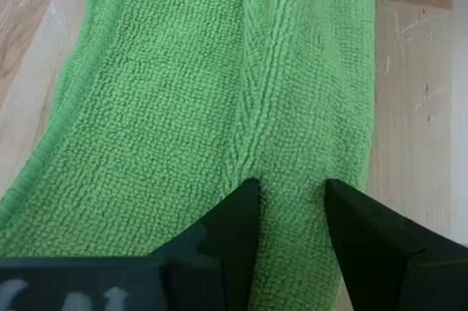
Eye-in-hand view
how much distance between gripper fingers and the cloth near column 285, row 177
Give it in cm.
0.6
